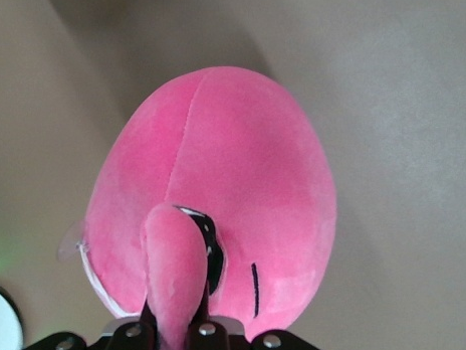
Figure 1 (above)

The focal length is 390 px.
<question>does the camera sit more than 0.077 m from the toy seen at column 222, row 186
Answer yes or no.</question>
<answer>Yes.</answer>
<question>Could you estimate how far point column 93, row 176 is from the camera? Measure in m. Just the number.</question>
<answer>0.495</answer>
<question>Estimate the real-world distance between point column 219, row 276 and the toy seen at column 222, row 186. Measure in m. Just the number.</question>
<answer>0.042</answer>
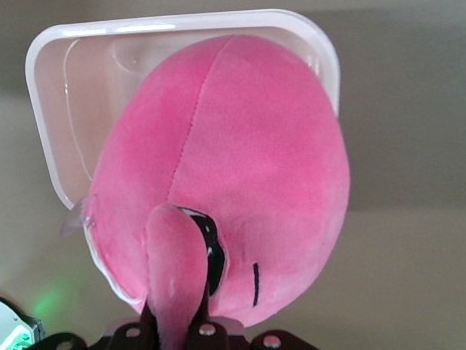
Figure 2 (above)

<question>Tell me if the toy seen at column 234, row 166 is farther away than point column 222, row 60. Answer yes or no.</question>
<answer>No.</answer>
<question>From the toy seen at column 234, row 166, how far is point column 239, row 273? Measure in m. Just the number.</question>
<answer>0.045</answer>
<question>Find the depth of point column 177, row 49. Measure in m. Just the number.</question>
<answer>0.496</answer>
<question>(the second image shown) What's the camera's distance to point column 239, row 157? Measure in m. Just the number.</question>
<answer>0.174</answer>
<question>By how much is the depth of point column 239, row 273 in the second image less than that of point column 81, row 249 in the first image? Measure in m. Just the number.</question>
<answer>0.039</answer>
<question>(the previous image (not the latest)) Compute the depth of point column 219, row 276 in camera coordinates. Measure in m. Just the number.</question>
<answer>0.169</answer>
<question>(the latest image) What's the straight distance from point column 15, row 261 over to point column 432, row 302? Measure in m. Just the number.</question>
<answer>0.757</answer>
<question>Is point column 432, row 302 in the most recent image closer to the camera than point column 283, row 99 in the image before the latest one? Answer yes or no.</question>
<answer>No.</answer>
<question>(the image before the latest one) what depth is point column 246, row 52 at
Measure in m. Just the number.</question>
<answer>0.413</answer>
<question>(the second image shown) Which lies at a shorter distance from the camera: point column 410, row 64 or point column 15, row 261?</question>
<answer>point column 410, row 64</answer>
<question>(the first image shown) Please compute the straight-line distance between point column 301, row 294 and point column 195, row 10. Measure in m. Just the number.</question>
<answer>0.329</answer>
